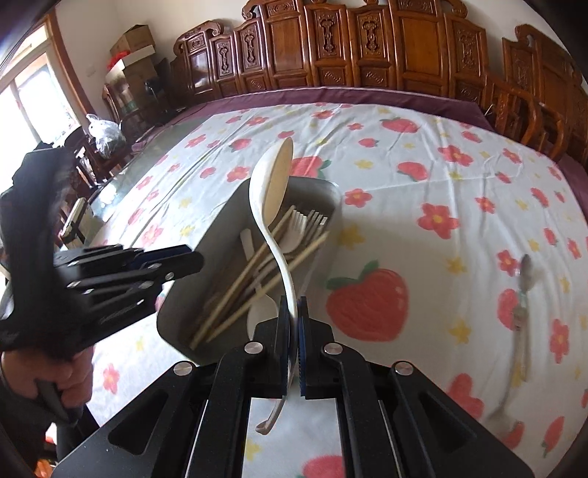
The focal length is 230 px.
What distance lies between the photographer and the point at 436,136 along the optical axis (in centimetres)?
33.9

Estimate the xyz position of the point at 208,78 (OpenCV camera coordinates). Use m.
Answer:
(-0.587, -1.188, 1.172)

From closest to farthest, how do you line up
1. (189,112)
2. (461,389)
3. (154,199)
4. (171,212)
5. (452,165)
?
(461,389) → (452,165) → (171,212) → (154,199) → (189,112)

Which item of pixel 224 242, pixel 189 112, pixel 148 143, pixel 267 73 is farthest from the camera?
pixel 189 112

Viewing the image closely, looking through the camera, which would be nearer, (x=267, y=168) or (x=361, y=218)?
(x=267, y=168)

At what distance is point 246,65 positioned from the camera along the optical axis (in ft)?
3.369

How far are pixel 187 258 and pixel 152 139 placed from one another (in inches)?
33.55

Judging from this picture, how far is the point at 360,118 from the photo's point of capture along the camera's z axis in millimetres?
415

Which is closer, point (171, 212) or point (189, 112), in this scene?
point (171, 212)

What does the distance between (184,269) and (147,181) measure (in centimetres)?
45.1

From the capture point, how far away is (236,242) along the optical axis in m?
0.268

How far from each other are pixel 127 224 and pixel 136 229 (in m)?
0.054

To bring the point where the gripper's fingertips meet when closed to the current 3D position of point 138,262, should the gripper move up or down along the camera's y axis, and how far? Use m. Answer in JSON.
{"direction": "up", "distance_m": 0.025}

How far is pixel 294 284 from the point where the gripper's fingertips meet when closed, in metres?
0.096

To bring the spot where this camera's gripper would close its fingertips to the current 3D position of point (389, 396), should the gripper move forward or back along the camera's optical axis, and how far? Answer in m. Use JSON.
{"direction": "back", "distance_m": 0.068}

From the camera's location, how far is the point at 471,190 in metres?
0.247

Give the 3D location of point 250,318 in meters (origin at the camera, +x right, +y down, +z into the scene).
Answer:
(-0.039, 0.065, 0.200)

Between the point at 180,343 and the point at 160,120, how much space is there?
1744 mm

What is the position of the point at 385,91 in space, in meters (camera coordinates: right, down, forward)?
(0.421, -0.712, 0.785)

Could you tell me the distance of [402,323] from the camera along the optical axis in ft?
0.591

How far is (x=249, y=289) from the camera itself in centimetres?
22.5

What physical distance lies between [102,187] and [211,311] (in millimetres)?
776

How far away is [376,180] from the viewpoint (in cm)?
29.2

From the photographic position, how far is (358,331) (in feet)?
0.611

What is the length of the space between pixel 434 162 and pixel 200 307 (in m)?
0.392

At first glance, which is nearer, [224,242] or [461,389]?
[461,389]

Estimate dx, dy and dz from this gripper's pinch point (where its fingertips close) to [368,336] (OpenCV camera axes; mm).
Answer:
(65, 41, 52)
